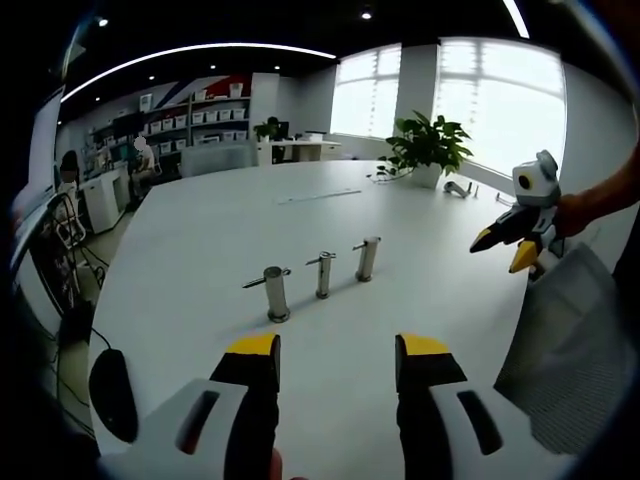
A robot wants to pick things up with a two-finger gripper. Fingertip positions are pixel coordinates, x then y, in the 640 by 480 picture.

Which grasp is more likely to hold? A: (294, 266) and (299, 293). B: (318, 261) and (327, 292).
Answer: B

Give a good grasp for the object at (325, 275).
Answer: [[313, 290], [332, 263]]

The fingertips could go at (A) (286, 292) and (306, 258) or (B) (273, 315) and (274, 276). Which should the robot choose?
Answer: B

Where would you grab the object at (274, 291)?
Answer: [[244, 312], [286, 278]]

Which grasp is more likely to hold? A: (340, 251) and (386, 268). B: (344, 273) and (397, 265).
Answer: A

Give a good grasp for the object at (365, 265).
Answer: [[339, 261], [390, 256]]

